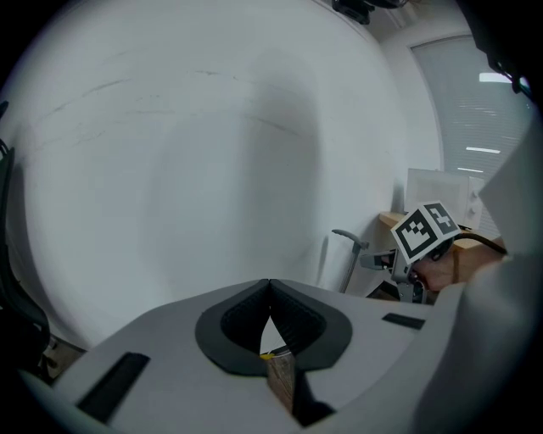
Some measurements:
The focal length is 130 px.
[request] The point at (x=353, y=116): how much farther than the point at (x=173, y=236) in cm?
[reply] Roughly 12.0 centimeters.
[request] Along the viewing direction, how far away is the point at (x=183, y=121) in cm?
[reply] Somewhere near 18.7 centimeters.
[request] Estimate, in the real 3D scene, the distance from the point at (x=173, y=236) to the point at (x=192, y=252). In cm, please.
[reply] Somewhere around 5.2 centimeters.
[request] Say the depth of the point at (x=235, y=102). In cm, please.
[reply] About 21.3 centimeters from the camera.
